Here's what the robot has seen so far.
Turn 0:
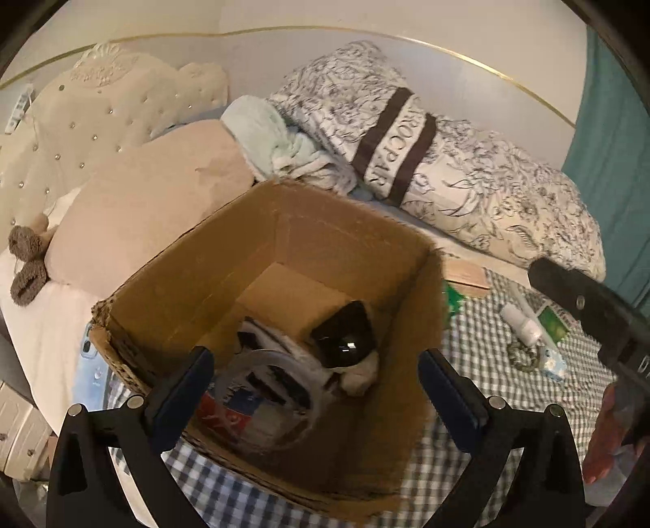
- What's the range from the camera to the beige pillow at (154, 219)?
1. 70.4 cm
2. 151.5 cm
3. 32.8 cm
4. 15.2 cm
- 3
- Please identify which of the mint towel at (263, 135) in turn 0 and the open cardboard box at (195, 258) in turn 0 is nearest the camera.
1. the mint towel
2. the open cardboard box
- 2
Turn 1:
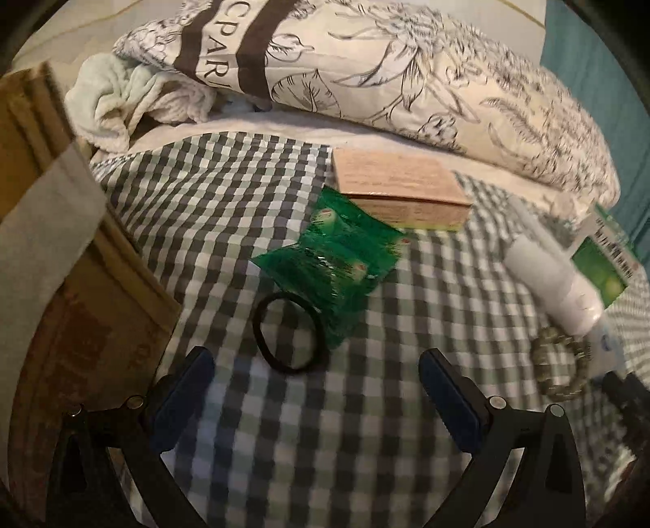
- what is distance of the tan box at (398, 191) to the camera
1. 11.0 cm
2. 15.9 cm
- 2
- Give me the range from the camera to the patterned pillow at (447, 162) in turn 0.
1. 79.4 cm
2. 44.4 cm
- 2
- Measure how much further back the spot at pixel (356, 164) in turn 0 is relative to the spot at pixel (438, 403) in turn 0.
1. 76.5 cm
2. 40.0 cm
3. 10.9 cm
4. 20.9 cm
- 2
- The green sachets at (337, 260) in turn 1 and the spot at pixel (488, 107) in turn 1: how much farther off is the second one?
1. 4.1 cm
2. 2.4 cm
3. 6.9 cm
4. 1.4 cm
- 3
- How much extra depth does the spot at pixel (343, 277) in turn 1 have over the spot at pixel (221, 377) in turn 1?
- 2.2 cm
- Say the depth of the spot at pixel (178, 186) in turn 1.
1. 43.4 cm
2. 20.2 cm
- 2
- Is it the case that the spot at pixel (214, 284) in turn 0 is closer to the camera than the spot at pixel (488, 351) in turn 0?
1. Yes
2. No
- 1
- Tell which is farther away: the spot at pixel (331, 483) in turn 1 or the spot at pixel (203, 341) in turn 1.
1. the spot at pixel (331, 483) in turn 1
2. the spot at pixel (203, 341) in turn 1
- 2
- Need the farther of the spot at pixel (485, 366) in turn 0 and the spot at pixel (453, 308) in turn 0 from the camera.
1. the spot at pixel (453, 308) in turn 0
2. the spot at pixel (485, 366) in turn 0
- 1
